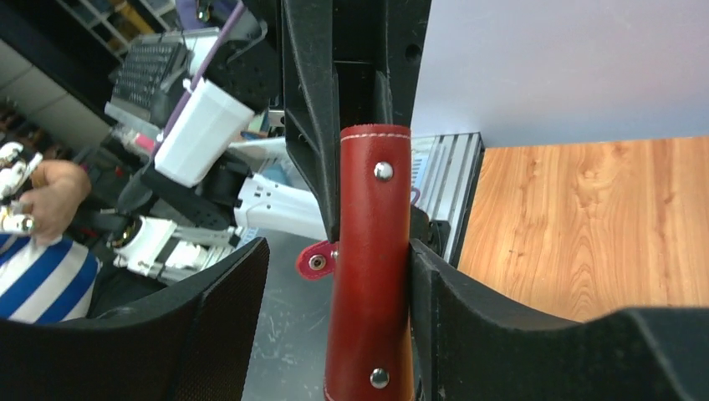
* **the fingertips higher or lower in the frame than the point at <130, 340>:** Higher.
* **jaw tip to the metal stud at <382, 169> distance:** 44 millimeters.
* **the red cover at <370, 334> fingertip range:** 39 millimeters.
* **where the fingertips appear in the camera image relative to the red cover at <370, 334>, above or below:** Above.
